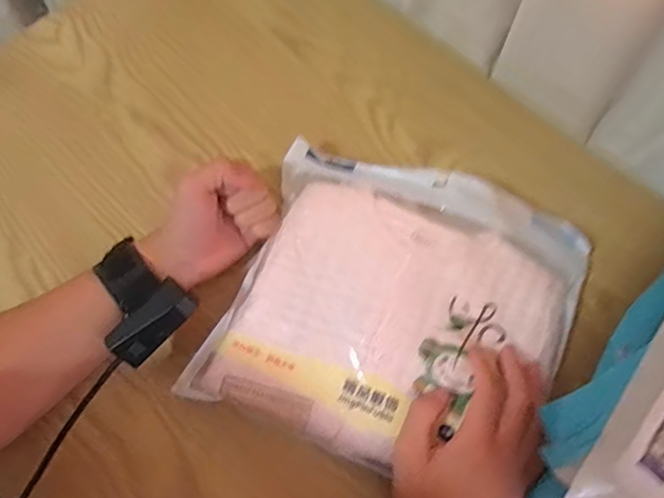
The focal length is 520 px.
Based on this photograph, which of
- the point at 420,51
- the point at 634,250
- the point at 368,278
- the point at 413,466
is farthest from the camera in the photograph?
the point at 420,51

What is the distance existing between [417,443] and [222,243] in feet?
0.721

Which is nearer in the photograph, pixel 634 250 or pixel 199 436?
pixel 199 436

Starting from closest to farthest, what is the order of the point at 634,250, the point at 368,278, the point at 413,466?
the point at 413,466 < the point at 368,278 < the point at 634,250

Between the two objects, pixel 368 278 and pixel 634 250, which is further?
pixel 634 250

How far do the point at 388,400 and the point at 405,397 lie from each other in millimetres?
14

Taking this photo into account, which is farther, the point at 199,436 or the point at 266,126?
the point at 266,126

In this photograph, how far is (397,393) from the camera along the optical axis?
0.395 meters

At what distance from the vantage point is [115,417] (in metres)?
0.422

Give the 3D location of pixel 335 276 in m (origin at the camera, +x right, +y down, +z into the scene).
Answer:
(0.003, 0.022, 0.410)

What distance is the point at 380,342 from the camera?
401 mm

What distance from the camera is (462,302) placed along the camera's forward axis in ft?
1.375

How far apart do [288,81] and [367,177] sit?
16.3 cm

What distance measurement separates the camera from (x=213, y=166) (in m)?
0.404

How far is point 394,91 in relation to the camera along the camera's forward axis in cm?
53.9

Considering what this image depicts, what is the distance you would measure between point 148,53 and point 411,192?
329 mm

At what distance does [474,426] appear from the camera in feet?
1.194

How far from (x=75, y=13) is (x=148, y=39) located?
8.6cm

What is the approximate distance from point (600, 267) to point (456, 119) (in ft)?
0.643

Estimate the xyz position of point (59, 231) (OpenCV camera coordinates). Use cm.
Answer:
(-25.5, -1.7, 48.2)

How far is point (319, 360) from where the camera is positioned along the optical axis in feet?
1.290

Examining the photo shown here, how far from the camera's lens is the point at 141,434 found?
0.422 m

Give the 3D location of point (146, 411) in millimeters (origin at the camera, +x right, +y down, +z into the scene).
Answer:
(-153, 135, 426)
